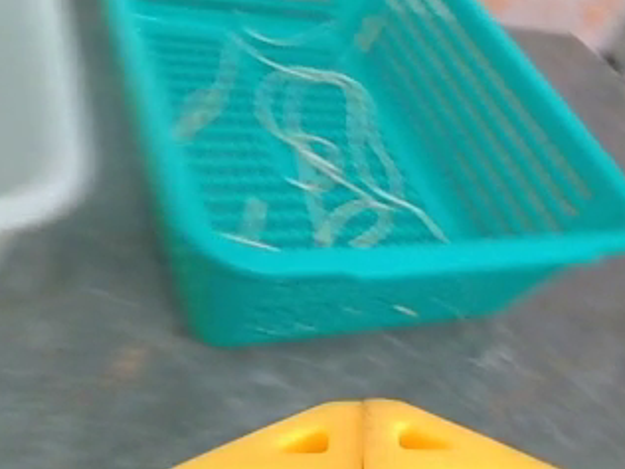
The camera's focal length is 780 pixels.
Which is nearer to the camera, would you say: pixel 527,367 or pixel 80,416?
pixel 80,416
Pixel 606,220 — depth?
41.8 cm
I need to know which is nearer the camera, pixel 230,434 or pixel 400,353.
pixel 230,434
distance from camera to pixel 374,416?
8.9 cm
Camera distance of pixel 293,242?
44.9 cm
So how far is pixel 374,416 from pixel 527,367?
38.3 cm
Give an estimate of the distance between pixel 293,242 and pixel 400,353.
8.6 cm
